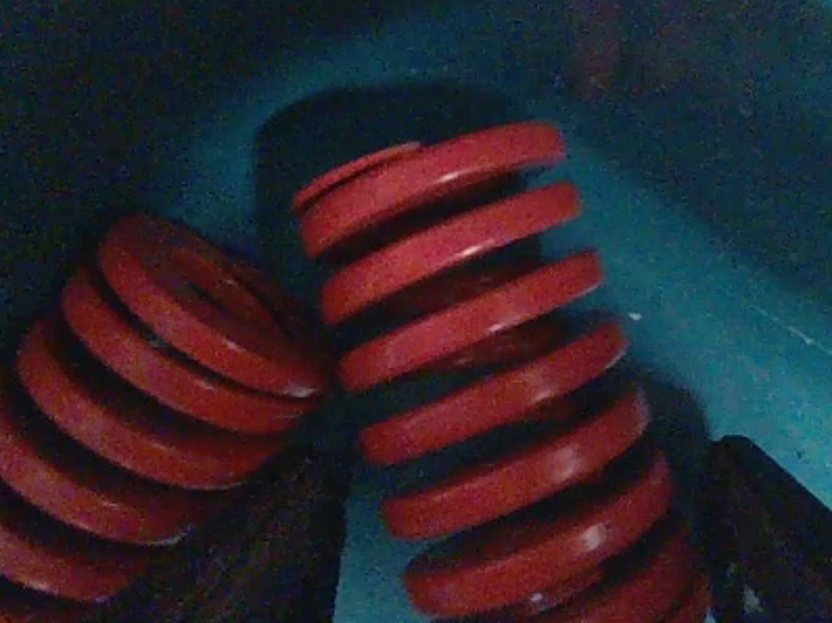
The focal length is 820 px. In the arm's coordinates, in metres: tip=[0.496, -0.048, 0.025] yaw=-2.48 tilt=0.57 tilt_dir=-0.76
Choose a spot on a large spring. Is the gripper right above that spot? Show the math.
Large spring: at (561, 586)
Spot straight below the gripper: (523, 481)
Offset right in the picture ≈ 0.006 m
Offset up in the picture ≈ -0.006 m
Picture right, in the arm's axes = (cos(yaw), sin(yaw)) = (cos(-2.48), sin(-2.48)) = (-0.789, -0.614)
Picture up, in the arm's axes = (-sin(yaw), cos(yaw)) = (0.614, -0.789)
Move = offset right * picture right + offset up * picture up = 0.006 * (-0.789, -0.614) + (-0.006) * (0.614, -0.789) = (-0.008, 0.001) m
New position = tip + move = (0.496, -0.048) + (-0.008, 0.001) = (0.488, -0.047) m
Distance to move = sqrt((-0.008)^2 + 0.001^2) = 0.008 m
Lined up (within 0.02 m)? 0.008 < 0.02, so yes
